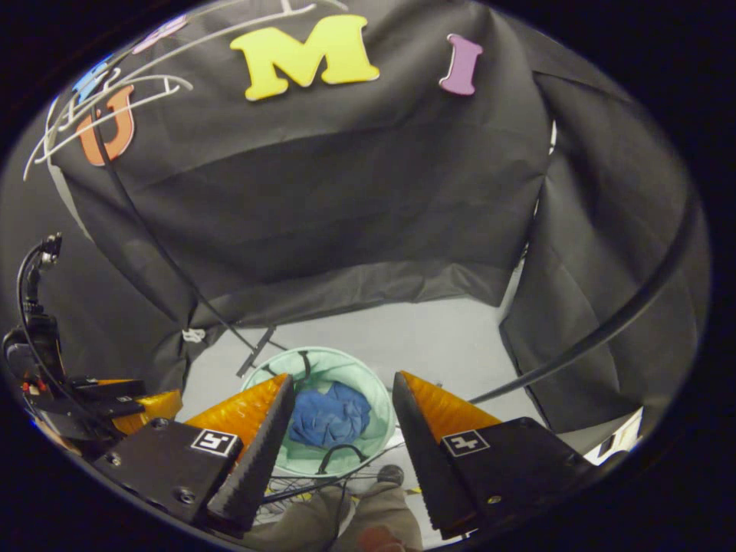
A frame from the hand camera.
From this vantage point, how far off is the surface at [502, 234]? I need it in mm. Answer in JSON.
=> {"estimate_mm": 954}
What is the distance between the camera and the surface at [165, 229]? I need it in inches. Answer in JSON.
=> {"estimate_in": 25.1}
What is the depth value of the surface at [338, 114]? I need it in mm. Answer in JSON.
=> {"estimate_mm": 531}
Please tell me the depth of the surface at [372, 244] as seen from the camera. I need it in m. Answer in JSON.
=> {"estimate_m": 1.045}
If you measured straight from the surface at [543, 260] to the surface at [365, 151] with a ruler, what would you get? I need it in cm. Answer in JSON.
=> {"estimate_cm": 74.8}
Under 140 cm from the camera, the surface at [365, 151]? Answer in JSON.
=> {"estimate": true}
